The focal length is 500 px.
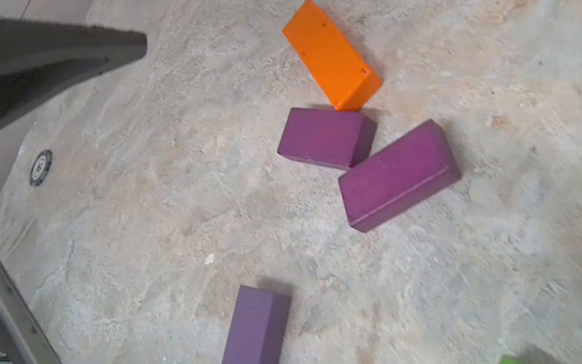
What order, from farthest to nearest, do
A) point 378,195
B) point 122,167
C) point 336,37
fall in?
point 122,167
point 336,37
point 378,195

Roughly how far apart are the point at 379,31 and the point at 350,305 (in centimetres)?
15.5

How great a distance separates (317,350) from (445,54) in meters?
0.163

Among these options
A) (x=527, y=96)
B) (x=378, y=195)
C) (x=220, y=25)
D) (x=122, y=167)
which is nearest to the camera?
(x=527, y=96)

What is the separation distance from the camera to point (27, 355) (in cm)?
46.5

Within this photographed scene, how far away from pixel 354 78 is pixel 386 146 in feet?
0.138

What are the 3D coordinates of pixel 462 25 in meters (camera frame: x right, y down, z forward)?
(0.095, -0.080, 0.264)

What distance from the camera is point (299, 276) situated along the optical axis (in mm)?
295

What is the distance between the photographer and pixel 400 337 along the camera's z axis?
9.50 inches

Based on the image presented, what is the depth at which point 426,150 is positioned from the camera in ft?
0.795

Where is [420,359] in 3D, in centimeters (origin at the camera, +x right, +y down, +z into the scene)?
(6.0, 7.5, 23.1)

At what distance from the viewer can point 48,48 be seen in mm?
184

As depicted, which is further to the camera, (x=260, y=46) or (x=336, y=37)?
(x=260, y=46)

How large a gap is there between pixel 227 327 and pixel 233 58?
0.640ft

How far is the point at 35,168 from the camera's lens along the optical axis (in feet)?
1.989

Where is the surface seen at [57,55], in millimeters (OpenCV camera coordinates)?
(-85, -44, 190)

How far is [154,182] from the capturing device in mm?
431

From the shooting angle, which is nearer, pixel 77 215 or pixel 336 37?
pixel 336 37

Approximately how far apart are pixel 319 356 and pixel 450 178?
11.1cm

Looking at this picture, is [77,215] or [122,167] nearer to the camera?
[122,167]

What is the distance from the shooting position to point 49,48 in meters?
0.184

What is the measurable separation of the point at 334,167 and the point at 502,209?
10.0cm

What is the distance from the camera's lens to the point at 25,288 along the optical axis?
53.2 cm
